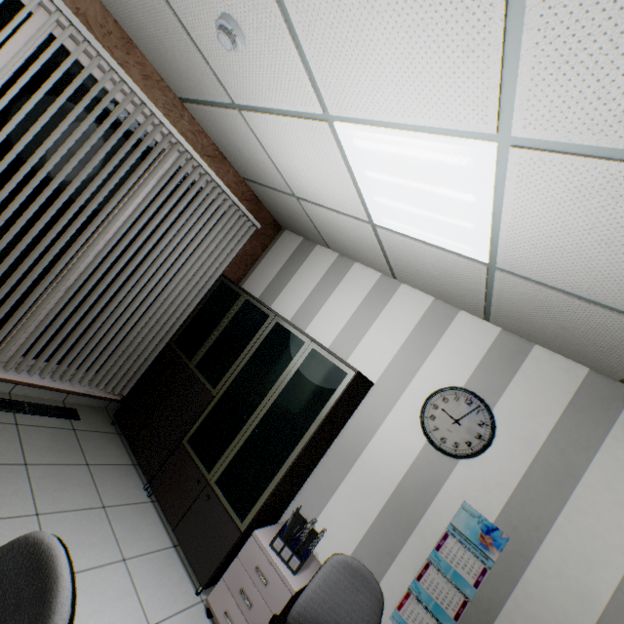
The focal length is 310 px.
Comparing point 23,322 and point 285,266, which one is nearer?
point 23,322

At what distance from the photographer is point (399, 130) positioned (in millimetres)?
1604

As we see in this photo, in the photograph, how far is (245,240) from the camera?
4090 millimetres

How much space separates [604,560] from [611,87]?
2.73 metres

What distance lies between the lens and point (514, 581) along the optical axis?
7.09 feet

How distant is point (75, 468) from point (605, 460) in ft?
14.0

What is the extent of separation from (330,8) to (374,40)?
0.74 ft

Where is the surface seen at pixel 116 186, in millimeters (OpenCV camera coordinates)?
(-1959, -1256, 3127)

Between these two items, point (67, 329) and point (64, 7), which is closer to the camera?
point (64, 7)

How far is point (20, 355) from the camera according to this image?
2.92 meters

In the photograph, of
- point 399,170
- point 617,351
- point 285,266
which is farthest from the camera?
point 285,266

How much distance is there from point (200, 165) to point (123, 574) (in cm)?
363

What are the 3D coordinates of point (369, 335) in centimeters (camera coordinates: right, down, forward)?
(61, 26, 336)

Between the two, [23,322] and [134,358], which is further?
[134,358]

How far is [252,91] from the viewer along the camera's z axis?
2.11m

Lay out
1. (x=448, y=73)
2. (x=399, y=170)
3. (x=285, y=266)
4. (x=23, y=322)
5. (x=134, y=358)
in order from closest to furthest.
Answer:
(x=448, y=73)
(x=399, y=170)
(x=23, y=322)
(x=134, y=358)
(x=285, y=266)

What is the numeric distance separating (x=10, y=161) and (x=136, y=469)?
2991mm

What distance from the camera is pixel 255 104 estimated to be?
222 cm

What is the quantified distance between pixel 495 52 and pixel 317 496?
325 centimetres

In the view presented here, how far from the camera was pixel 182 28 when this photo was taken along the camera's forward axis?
2014mm

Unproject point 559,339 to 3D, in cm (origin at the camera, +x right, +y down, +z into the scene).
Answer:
(186, 21, 235)

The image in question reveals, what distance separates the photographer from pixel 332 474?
9.66 ft

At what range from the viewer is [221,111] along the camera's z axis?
2.64m
